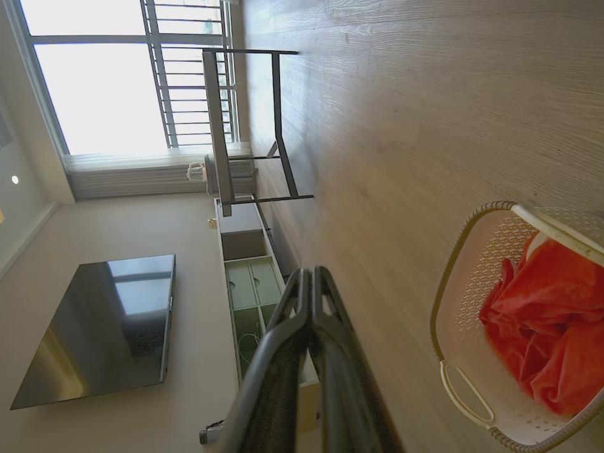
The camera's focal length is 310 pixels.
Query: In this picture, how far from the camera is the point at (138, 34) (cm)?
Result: 304.5
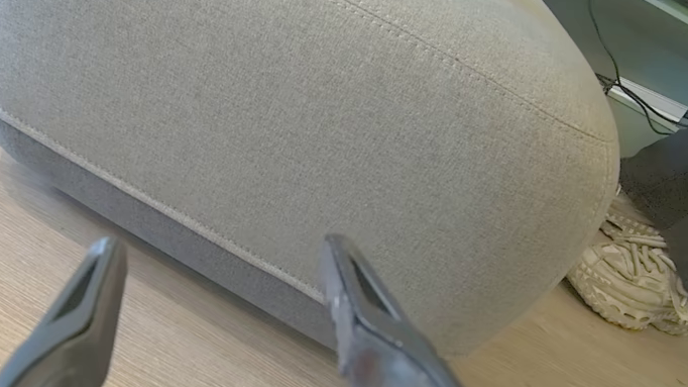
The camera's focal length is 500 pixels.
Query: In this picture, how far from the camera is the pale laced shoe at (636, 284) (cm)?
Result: 90.6
